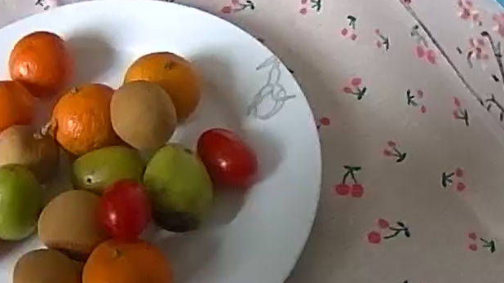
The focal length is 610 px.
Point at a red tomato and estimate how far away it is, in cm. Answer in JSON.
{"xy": [229, 160], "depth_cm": 24.3}
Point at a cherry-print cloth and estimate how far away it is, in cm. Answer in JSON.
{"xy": [474, 182], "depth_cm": 25.4}
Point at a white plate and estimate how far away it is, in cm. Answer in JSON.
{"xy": [229, 267], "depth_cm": 22.9}
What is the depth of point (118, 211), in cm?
21.3
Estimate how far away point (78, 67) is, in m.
0.29
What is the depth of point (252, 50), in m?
0.29
